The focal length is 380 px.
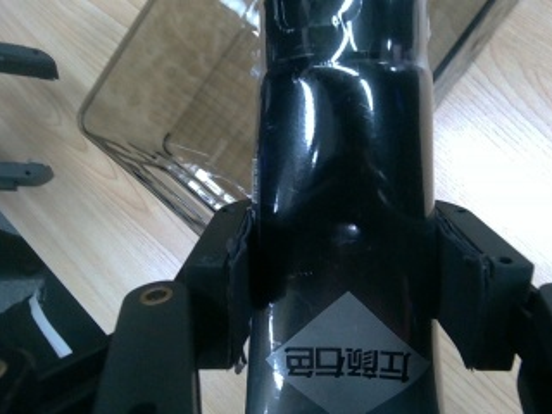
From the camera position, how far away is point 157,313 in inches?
2.52

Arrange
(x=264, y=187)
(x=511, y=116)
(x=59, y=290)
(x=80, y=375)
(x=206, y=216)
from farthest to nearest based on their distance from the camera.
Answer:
(x=59, y=290)
(x=206, y=216)
(x=511, y=116)
(x=264, y=187)
(x=80, y=375)

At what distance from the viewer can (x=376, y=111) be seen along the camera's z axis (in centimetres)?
7.6

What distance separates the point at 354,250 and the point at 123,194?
0.268m

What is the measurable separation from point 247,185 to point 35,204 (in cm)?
19.9

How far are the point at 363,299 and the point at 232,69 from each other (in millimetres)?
238

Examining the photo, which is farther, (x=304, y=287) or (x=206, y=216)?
(x=206, y=216)

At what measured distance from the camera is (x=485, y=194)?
0.216 meters

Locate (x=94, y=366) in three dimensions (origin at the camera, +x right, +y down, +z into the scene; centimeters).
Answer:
(-3.0, 2.6, 6.5)

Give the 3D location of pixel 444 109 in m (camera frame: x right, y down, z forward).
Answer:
(0.105, -0.061, 0.225)

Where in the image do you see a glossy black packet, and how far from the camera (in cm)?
[344, 173], 7.8 cm

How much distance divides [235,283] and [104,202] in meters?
0.272

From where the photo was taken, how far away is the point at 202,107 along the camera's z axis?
0.283 metres

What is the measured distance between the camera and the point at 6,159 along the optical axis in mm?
353

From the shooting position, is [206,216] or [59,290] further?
[59,290]

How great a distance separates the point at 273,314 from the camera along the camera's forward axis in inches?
3.18

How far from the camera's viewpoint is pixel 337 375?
75 millimetres

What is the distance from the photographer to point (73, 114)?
32.8 centimetres
